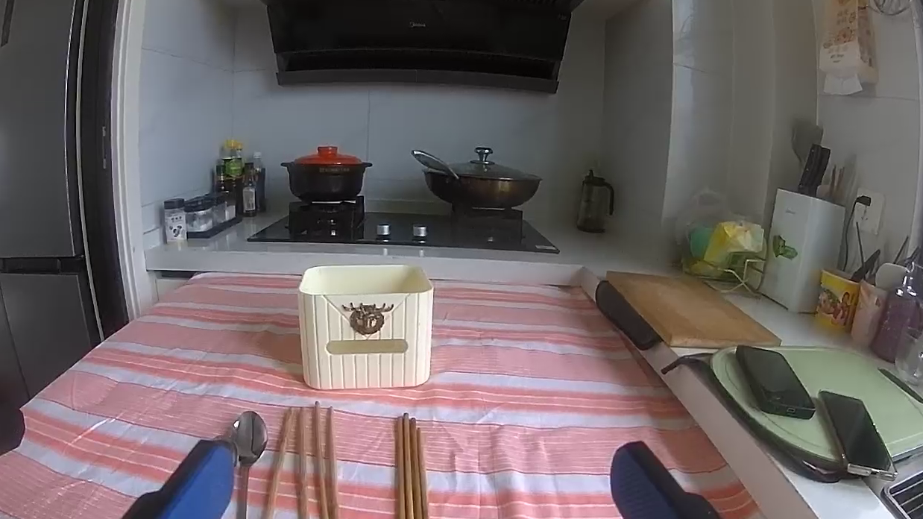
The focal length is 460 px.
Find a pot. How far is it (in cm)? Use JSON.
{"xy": [479, 183], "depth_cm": 108.3}
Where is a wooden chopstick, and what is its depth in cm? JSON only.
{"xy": [280, 449], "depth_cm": 43.5}
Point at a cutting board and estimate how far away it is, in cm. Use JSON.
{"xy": [690, 314], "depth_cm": 63.8}
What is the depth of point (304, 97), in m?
1.390
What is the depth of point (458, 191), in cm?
112.1
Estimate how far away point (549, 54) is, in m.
1.188
